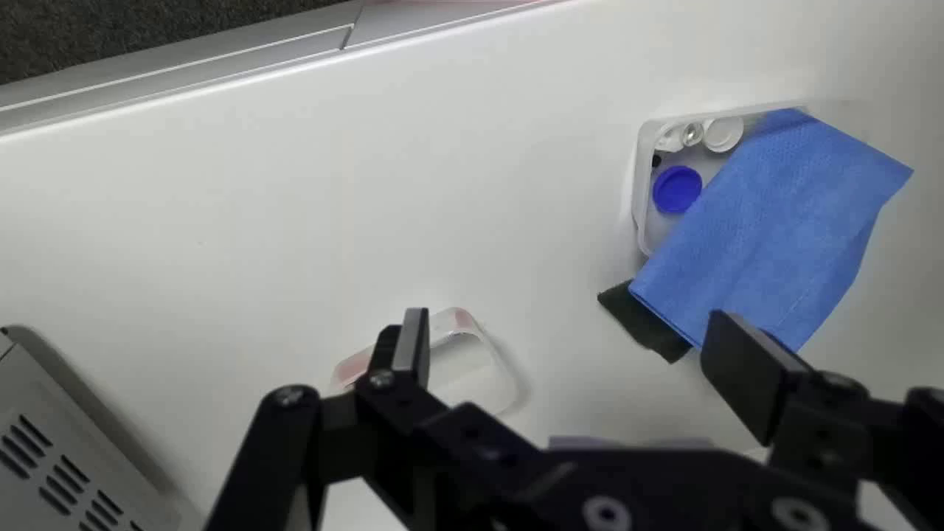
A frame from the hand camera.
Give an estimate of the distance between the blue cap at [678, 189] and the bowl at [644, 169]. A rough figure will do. approximately 4cm
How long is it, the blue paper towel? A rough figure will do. approximately 19cm
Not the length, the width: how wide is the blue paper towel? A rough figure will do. approximately 13cm
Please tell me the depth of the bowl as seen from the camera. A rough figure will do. approximately 42cm
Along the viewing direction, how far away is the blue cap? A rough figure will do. approximately 43cm
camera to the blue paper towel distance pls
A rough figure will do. approximately 41cm
